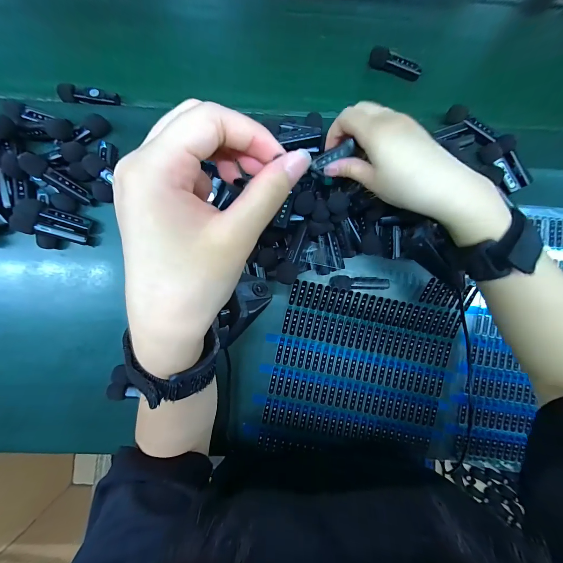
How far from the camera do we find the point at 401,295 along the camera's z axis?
1.013 ft

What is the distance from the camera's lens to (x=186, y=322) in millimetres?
112

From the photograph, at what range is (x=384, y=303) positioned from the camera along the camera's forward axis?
311 millimetres

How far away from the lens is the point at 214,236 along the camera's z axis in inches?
4.13

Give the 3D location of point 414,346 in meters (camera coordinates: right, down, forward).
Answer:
(0.159, 0.078, 0.322)

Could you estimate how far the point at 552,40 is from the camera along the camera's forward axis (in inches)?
21.15

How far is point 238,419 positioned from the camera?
31.9cm

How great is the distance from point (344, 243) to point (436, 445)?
0.875 feet

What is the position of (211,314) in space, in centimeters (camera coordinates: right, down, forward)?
(-3.1, 1.5, 11.9)

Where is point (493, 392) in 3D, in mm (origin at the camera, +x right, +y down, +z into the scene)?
(256, 134, 324)

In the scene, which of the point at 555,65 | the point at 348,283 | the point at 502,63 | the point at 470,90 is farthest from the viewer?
the point at 470,90

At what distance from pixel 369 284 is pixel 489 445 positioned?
9.74 inches

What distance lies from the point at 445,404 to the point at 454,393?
17mm

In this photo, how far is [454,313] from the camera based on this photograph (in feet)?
1.02

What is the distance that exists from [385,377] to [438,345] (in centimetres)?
7.4

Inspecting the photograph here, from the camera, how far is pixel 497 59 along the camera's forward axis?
2.051 ft

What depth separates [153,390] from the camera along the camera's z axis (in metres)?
0.14

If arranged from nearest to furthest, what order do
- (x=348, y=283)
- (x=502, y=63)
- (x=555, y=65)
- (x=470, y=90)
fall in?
(x=348, y=283) < (x=555, y=65) < (x=502, y=63) < (x=470, y=90)

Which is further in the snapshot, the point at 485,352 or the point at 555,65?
the point at 555,65

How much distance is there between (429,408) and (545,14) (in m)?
0.79

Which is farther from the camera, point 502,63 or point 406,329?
point 502,63

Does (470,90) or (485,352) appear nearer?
(485,352)

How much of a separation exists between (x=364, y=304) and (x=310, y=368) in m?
0.10
